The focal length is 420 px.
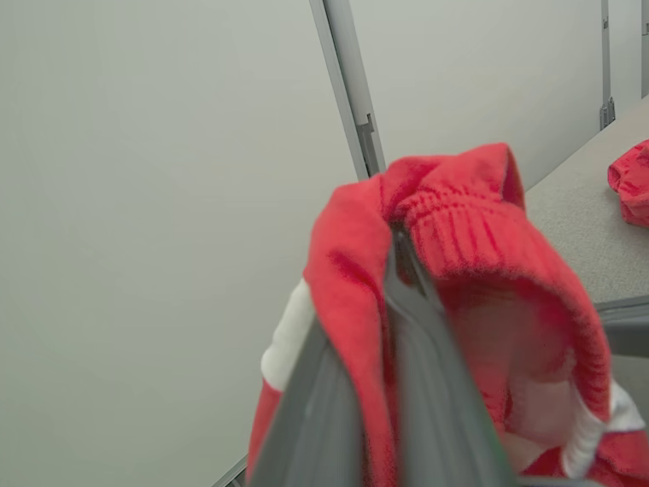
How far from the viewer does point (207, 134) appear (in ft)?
1.910

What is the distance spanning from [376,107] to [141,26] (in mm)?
391

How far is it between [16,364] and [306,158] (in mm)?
445

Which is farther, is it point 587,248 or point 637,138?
point 637,138

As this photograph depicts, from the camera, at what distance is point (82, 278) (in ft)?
1.768

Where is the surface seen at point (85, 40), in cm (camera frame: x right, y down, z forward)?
(-26.5, -22.6, 47.9)

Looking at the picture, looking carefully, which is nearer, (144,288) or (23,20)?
(23,20)

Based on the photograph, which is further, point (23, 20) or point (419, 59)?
point (419, 59)

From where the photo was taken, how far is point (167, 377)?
631 mm

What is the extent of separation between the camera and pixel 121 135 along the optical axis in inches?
20.65

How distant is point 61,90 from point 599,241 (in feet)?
2.073

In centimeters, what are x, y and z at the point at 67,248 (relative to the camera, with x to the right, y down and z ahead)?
(-29.3, 0.4, 52.2)

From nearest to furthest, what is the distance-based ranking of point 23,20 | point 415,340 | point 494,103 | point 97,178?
point 415,340
point 23,20
point 97,178
point 494,103

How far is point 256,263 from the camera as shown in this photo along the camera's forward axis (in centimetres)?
67.2

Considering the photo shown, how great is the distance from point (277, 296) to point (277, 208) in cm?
14.5

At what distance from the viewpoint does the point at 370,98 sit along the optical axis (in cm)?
72.8

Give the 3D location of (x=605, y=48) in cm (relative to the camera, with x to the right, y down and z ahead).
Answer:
(97.2, -67.6, 125.5)

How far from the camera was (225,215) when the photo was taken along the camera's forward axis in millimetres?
624

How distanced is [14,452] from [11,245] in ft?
0.806

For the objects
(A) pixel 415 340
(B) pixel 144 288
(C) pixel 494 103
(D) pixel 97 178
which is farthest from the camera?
(C) pixel 494 103

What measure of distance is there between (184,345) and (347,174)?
1.198 feet

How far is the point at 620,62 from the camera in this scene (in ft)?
4.171

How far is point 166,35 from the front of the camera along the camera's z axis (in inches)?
20.56
